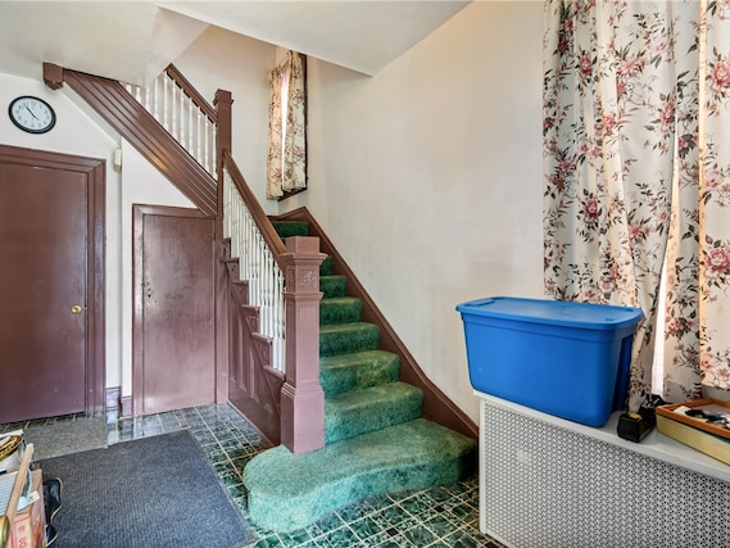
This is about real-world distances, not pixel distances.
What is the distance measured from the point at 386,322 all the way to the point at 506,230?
1.23 m

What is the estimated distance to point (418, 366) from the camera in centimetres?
271

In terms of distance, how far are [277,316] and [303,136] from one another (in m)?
2.32

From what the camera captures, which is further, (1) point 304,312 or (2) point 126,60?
(2) point 126,60

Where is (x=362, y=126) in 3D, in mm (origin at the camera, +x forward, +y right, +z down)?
(3250, -28, -1281)

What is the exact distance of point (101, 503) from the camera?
192 centimetres

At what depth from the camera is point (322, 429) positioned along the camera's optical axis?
86.1 inches

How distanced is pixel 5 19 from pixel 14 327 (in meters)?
2.16

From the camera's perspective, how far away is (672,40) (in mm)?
1421

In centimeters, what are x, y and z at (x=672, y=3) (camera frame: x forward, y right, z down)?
(142, 112, -98)

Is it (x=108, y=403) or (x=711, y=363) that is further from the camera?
(x=108, y=403)

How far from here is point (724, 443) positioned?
3.74ft

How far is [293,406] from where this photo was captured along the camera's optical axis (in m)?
2.09

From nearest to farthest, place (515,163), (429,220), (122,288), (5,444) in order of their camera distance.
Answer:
1. (5,444)
2. (515,163)
3. (429,220)
4. (122,288)

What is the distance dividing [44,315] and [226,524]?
2.41m

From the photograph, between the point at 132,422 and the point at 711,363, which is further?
the point at 132,422

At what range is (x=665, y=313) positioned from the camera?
1484 millimetres

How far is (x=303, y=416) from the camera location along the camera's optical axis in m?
2.11

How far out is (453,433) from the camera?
2.37 m

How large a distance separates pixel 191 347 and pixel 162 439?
2.93 feet

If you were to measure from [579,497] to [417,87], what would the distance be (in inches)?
99.2

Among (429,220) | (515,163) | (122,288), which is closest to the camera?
(515,163)

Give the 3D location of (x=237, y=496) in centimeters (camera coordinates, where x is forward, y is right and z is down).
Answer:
(202, -70, 122)
